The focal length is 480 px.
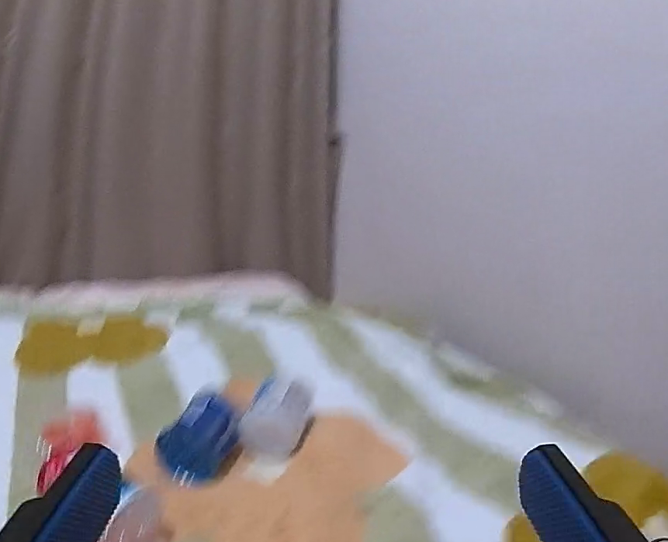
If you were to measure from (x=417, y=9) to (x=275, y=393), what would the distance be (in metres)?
0.886

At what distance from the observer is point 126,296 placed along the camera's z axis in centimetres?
99.2

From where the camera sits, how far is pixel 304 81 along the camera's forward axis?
4.022 feet

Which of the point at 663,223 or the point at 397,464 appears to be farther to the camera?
the point at 663,223

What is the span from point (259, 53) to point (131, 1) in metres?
0.372

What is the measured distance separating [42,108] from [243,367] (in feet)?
2.833

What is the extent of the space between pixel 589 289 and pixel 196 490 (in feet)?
2.012

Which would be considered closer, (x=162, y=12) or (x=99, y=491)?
(x=99, y=491)

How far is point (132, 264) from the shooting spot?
1.134 m

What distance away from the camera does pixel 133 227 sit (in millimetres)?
1118

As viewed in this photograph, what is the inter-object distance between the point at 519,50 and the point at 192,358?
735 millimetres

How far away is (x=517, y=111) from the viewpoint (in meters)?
0.759

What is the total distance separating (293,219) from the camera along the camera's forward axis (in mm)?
1306

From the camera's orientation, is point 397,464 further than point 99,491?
Yes

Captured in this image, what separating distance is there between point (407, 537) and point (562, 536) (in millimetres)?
321

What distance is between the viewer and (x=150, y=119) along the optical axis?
1.085 metres

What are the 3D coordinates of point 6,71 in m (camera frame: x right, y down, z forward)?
(-0.787, -0.510, 0.891)

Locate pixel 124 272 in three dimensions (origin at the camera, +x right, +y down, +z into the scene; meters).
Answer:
(-0.528, -0.003, 1.127)

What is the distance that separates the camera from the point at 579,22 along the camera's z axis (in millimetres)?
616

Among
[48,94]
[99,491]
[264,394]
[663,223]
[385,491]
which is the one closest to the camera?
[99,491]

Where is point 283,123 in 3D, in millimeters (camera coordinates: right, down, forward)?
(-132, -398, 1238)

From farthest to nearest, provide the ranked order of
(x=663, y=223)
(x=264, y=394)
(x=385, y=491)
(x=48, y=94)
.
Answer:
(x=48, y=94) → (x=663, y=223) → (x=264, y=394) → (x=385, y=491)

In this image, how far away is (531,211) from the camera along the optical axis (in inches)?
29.74
